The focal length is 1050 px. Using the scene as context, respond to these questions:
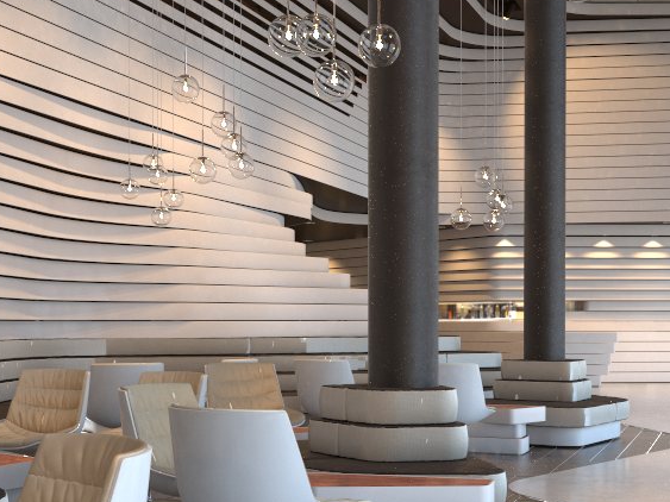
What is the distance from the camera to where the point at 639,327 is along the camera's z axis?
18.5 m

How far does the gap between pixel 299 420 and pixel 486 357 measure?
4629mm

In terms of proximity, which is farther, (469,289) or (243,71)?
(469,289)

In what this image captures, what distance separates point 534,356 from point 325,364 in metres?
2.24

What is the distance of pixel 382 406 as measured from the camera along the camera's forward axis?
5207 millimetres

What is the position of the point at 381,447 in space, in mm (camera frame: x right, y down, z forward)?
(230, 975, 5141)

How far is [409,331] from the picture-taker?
213 inches

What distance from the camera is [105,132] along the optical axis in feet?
30.1

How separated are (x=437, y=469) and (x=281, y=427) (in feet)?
5.50

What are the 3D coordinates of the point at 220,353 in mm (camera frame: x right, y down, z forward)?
(-1139, 1026, 10396)

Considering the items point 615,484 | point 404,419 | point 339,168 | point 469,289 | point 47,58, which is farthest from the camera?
point 469,289

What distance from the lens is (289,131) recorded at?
505 inches

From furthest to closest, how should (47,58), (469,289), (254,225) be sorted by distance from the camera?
(469,289) → (254,225) → (47,58)

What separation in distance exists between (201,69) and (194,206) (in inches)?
55.1

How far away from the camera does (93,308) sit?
9.94m

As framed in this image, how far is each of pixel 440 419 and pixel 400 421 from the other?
211 millimetres

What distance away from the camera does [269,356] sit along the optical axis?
10419 mm

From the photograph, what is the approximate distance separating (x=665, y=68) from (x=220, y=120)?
12.4 m

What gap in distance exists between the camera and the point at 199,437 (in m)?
3.50

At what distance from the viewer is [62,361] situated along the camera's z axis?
9.74 m

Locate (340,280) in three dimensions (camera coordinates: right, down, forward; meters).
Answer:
(0.07, 0.33, 11.80)

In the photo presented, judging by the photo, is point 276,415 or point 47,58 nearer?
point 276,415

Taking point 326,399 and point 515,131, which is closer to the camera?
point 326,399
